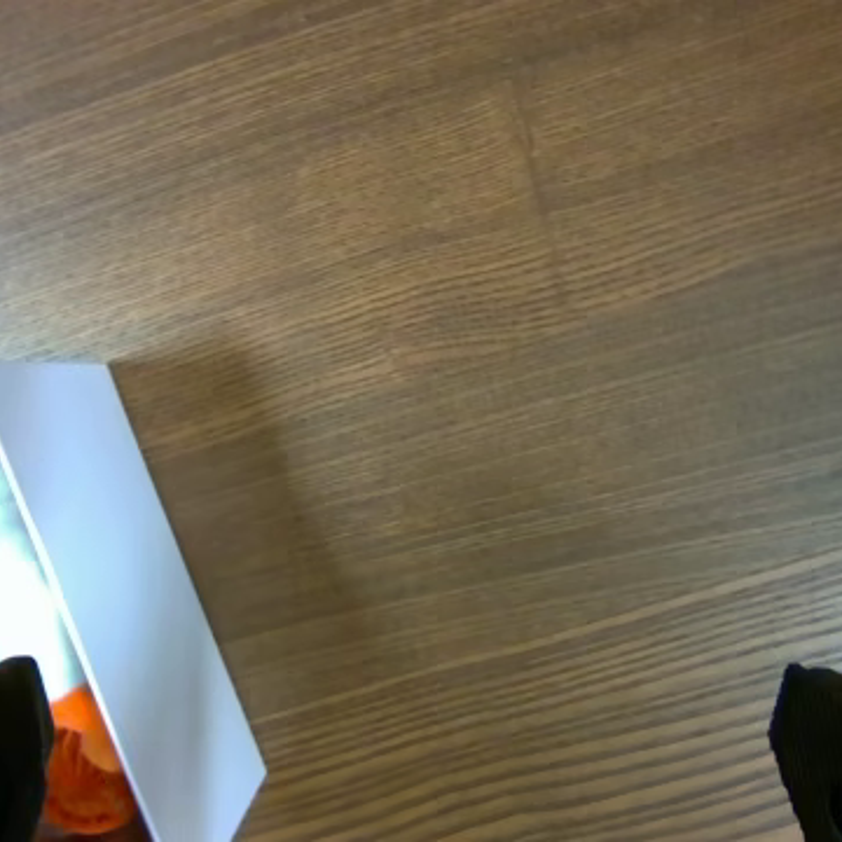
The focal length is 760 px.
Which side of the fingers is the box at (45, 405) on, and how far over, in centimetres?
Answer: Left by 14 centimetres.
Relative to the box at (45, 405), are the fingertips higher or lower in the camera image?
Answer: Lower.
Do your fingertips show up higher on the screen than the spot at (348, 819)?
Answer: Yes.
